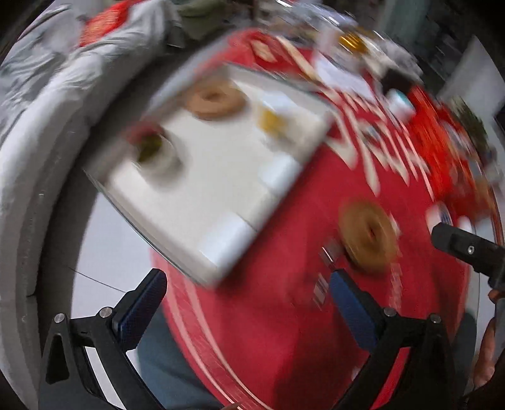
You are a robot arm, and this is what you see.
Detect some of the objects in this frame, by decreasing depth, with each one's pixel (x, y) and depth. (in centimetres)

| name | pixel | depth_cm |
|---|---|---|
| white paper sheet | [340, 79] | 30.8 |
| brown ring | [220, 99] | 23.1 |
| white paper sheet | [278, 175] | 20.5 |
| white tray | [203, 214] | 18.7 |
| yellow and white object | [277, 110] | 17.7 |
| white paper sheet | [231, 235] | 17.5 |
| brown ring | [368, 236] | 17.1 |

